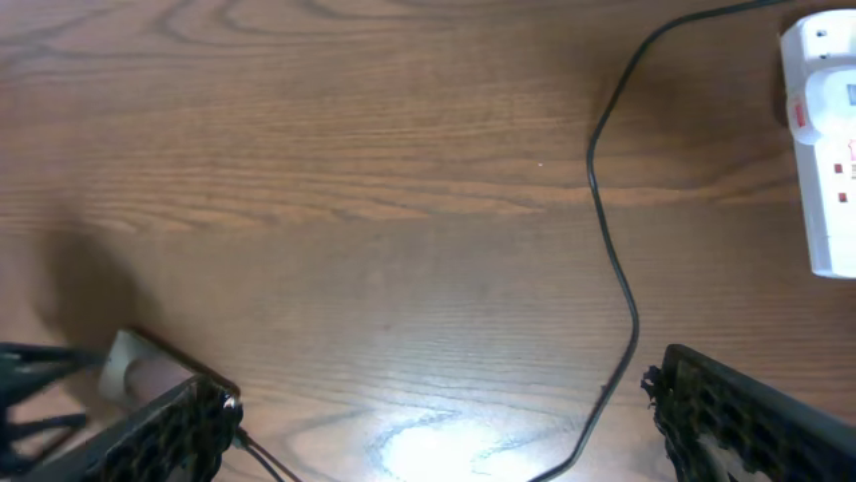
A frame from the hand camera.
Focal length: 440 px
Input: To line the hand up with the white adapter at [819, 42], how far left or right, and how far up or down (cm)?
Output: 30.2 to the right / 7.1 up
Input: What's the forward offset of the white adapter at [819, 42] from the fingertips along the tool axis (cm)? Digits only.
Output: 29.6
